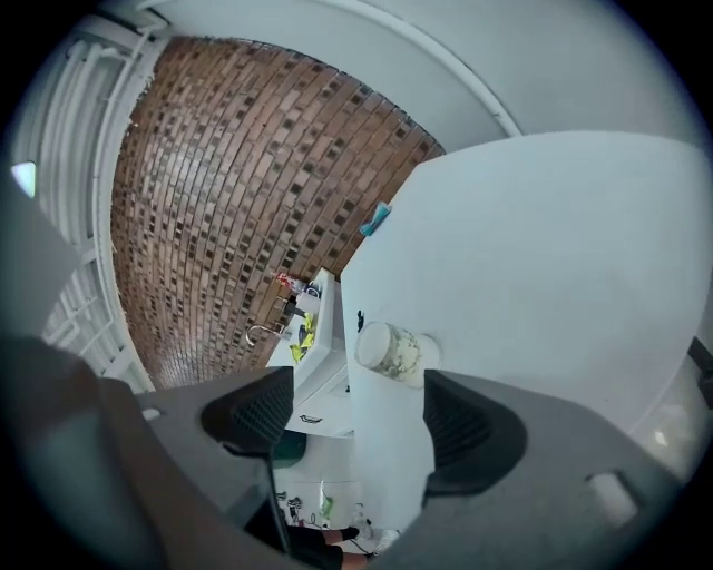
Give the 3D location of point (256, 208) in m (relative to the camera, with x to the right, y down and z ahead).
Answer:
(-0.470, -0.359, 0.681)

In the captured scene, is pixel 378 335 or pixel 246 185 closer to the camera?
pixel 378 335

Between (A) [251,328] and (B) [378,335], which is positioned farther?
(A) [251,328]

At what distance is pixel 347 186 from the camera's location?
68.7cm

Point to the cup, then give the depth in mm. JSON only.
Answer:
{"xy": [391, 350], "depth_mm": 163}

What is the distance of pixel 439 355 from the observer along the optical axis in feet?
0.617

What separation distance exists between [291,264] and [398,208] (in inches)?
23.02

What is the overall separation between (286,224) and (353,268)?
15.73 inches

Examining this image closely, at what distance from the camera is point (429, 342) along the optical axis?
0.191 metres

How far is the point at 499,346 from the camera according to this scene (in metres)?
0.136

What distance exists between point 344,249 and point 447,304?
2.205 ft

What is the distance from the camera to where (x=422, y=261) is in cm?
30.9

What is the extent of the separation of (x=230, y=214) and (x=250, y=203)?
4.93 inches

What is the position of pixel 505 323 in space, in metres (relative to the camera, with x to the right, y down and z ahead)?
(0.154, 0.040, 0.141)

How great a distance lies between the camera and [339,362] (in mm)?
526

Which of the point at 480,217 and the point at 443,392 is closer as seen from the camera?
the point at 443,392

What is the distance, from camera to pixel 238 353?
3.657ft

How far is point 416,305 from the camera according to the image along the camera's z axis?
0.271 metres
